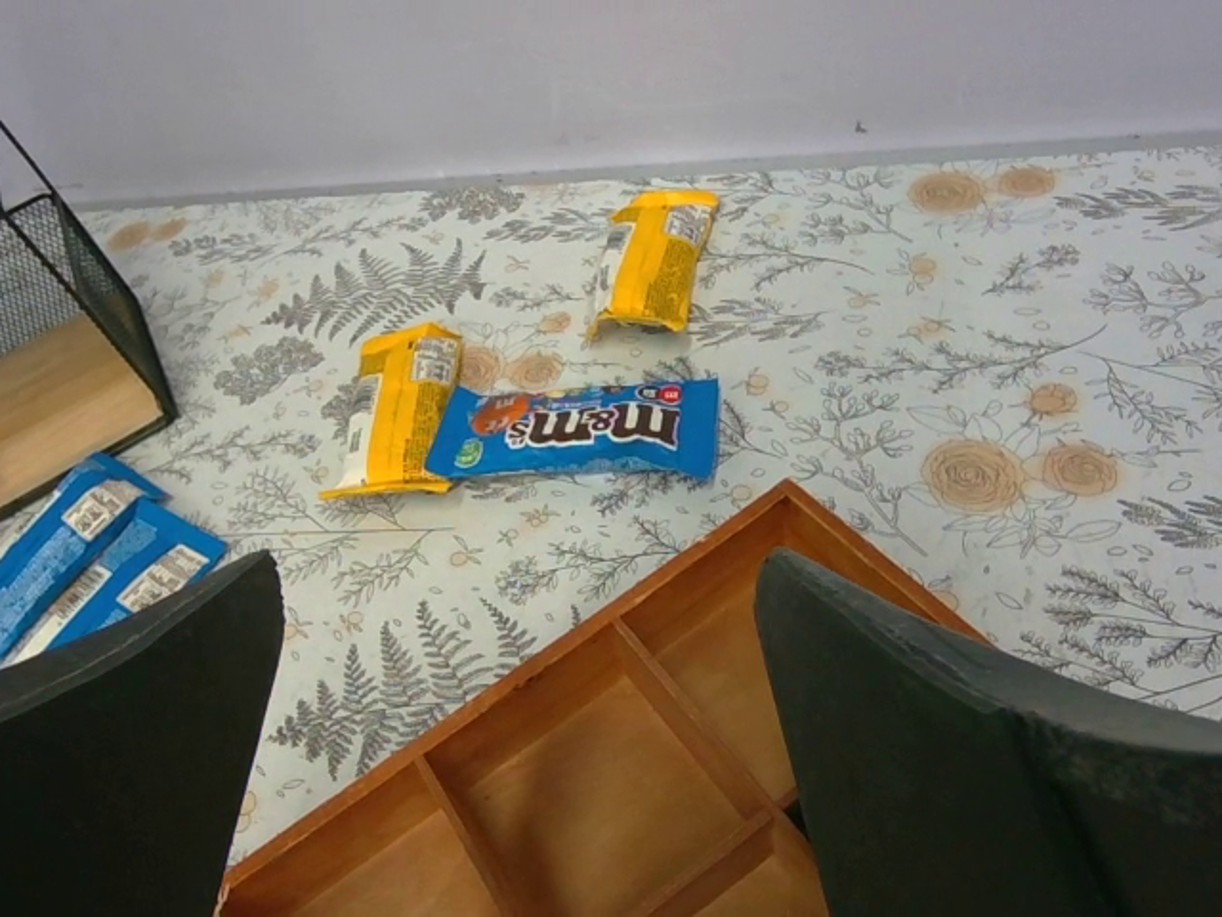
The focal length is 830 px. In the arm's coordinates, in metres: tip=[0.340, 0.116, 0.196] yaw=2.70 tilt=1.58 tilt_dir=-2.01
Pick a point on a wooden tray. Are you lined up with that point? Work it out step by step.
Wooden tray: pixel (621, 765)
Where the gripper would land, going straight down: (660, 857)
Gap right in the image ≈ -0.011 m
Gap up in the image ≈ 0.033 m
Image right, in the arm's axes = (cos(yaw), sin(yaw)) = (cos(2.70), sin(2.70)) = (-0.904, 0.427)
Image up, in the arm's axes = (-sin(yaw), cos(yaw)) = (-0.427, -0.904)
Move = gap right · image right + gap up · image up = -0.011 · (-0.904, 0.427) + 0.033 · (-0.427, -0.904) = (-0.004, -0.035) m
Goal = tip + move = (0.340, 0.116) + (-0.004, -0.035) = (0.336, 0.081) m
Length of the move = √((-0.004)² + (-0.035)²) = 0.035 m
Lined up (within 0.02 m)? 0.035 ≥ 0.02, so no
